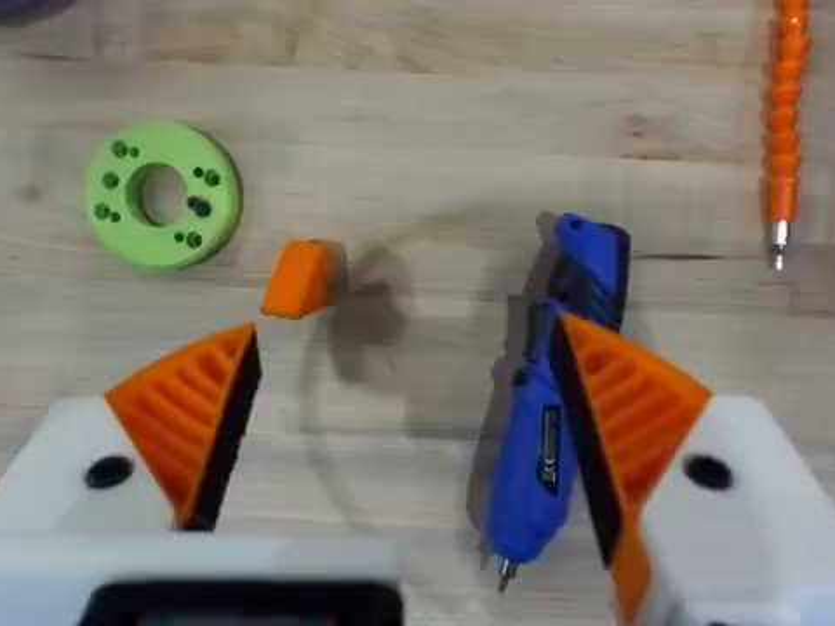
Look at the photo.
> Give an estimate of the distance between the screwdriver at (585, 293) and the round green disc at (152, 145).
A) 46 centimeters
B) 27 centimeters
C) 79 centimeters
B
> Would the round green disc make it through a 5 centimeters-wide passage?
A) No
B) Yes
A
> How far is the round green disc from where the picture was taken?
A) 73 centimeters
B) 276 centimeters
C) 142 centimeters
D) 38 centimeters
D
> Could you estimate how far the screwdriver at (585, 293) is from the camera?
A) 143 centimeters
B) 286 centimeters
C) 36 centimeters
D) 72 centimeters
C
